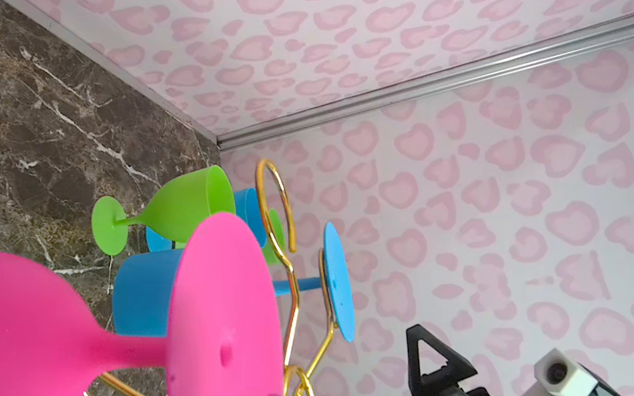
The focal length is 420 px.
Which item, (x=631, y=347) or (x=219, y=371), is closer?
(x=219, y=371)

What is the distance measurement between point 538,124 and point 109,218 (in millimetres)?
788

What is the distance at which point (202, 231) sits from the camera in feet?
0.370

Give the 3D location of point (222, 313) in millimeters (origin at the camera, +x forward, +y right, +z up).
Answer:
(121, -28, -31)

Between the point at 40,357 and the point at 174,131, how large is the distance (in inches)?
25.82

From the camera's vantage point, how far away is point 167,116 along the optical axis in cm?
73.0

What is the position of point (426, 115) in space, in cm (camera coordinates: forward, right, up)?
(95.6, 20.7, 15.9)

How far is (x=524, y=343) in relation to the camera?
87.6 cm

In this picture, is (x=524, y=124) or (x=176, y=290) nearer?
(x=176, y=290)

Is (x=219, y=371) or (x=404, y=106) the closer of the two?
(x=219, y=371)

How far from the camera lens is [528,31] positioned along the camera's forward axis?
0.861 m

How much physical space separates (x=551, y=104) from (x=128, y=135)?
0.768 metres

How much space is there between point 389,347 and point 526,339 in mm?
224

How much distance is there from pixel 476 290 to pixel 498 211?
0.475 ft

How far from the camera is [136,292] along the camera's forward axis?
0.300 metres

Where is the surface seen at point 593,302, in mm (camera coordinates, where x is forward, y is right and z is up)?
(868, 437, -161)

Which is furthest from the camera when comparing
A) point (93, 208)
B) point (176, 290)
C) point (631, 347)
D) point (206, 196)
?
point (631, 347)

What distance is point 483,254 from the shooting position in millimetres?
906

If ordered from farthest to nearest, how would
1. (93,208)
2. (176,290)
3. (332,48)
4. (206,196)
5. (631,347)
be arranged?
(631,347) > (332,48) > (93,208) > (206,196) > (176,290)

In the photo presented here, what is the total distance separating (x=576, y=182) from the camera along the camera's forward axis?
89.5 cm

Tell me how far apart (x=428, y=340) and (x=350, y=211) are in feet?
1.637

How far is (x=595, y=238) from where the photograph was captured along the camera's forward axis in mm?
880

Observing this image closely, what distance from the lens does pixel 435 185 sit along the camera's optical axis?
3.075 ft
